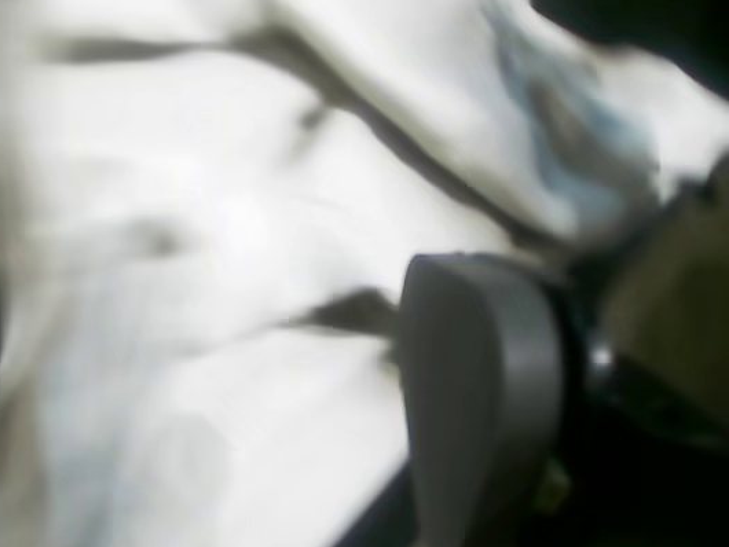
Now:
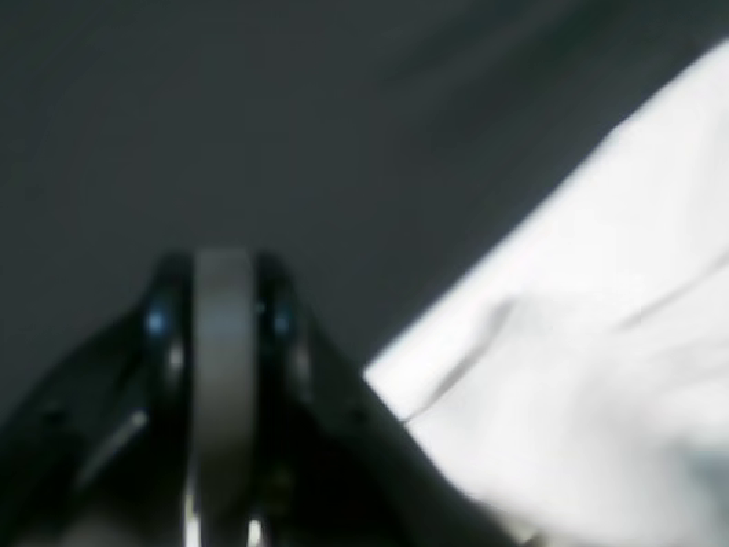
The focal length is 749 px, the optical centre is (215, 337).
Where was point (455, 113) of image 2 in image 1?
out of view
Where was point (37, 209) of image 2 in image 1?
out of view
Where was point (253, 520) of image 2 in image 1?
on the gripper
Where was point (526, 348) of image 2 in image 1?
out of view
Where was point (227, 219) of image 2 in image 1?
out of view
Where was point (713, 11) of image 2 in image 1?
out of view
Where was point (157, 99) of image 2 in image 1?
out of view
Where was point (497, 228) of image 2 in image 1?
out of view
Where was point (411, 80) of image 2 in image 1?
out of view
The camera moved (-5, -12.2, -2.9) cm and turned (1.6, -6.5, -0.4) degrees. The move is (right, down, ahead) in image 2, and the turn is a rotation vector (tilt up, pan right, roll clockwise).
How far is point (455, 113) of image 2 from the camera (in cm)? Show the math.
Same point in image 1: out of view, so can't triangulate
Estimated depth ~ 23.9 cm
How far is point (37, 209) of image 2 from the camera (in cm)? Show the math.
Same point in image 1: out of view, so can't triangulate
Estimated depth ~ 17.9 cm
